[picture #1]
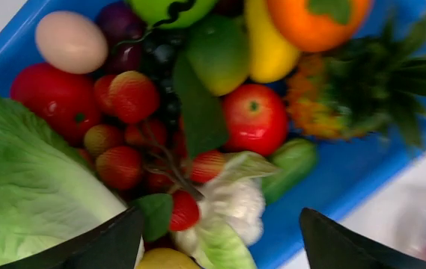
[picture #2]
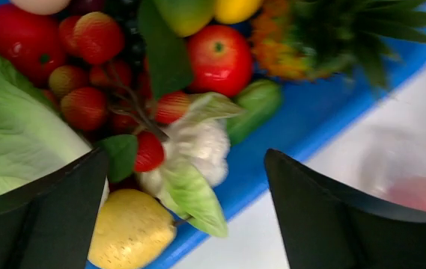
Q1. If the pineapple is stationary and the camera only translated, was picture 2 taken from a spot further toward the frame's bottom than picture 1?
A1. yes

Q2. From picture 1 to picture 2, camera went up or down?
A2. down

